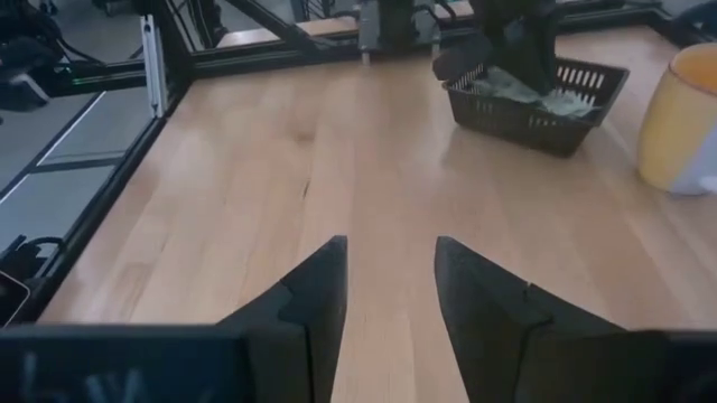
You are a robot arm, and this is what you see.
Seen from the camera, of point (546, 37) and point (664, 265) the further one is point (546, 37).
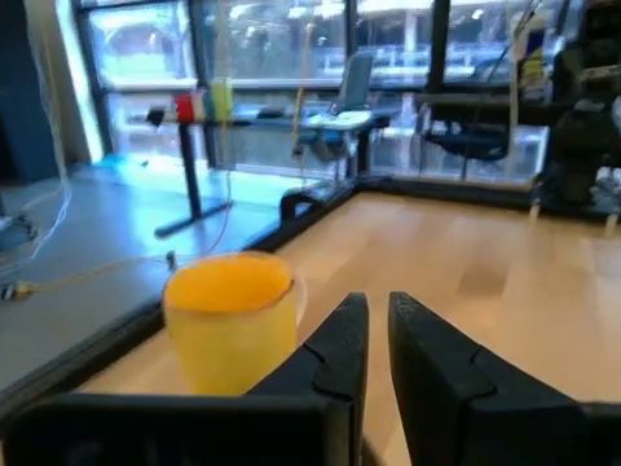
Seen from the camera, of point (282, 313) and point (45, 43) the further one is point (45, 43).
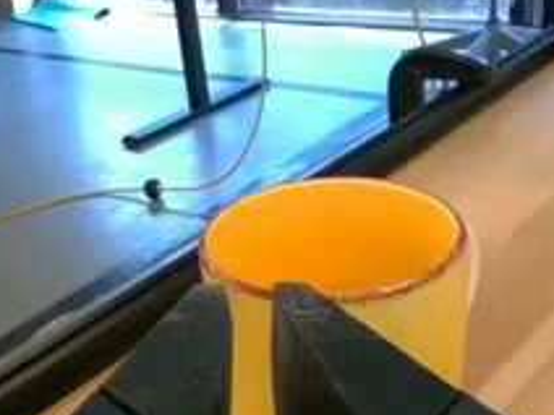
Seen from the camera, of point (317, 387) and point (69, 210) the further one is point (69, 210).
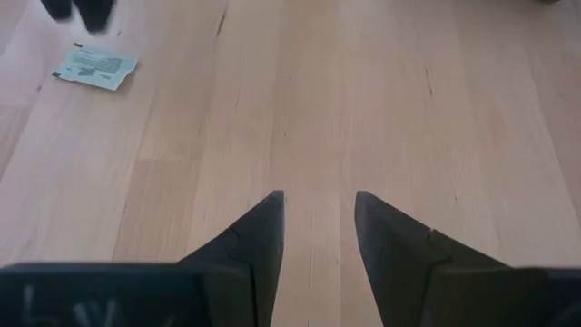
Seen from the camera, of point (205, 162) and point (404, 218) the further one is point (205, 162).
